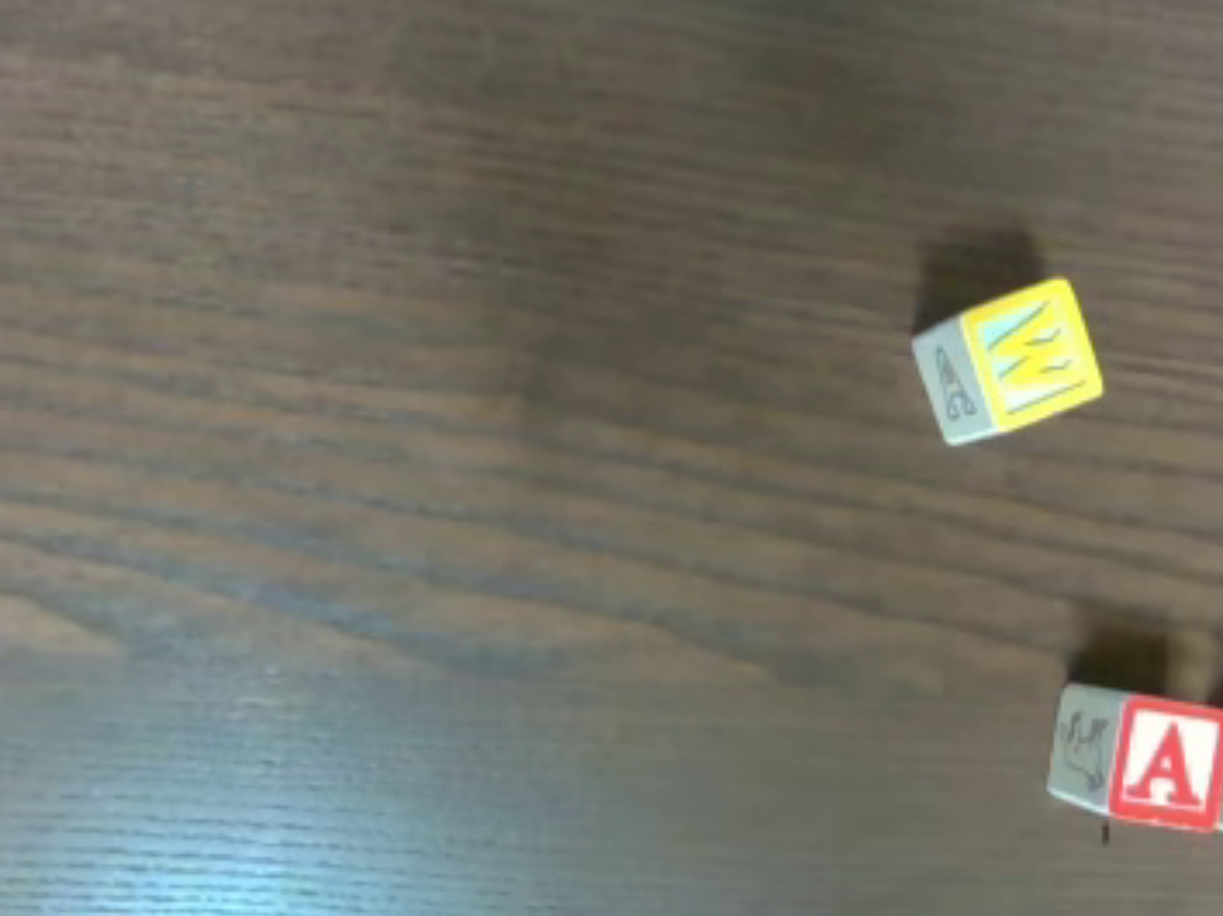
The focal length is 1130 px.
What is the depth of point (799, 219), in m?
0.288
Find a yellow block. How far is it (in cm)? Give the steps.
Location: (1031, 347)
Endpoints: (1011, 294), (1054, 414)
Size in pixels = √((1054 - 1011)² + (414 - 294)²) = 127 px
Real size ≈ 3.0 cm
Distance from the camera = focal length · real size / size in pixels = 1130 · 3.0 / 127 = 26.7 cm
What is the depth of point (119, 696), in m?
0.268
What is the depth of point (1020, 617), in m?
0.298
